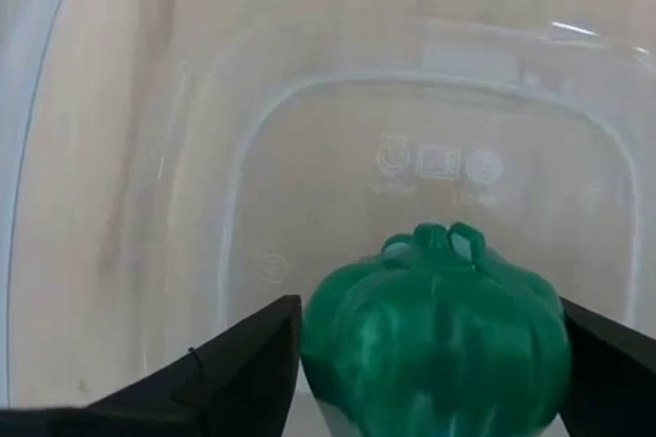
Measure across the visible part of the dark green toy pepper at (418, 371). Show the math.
Real span ≈ 4.6 cm
Edges: (324, 409), (560, 314)
Span in the image = √((560 − 324)² + (409 − 314)²) = 254 px
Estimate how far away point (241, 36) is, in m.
0.117
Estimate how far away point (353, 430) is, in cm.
7.8
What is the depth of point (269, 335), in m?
0.081
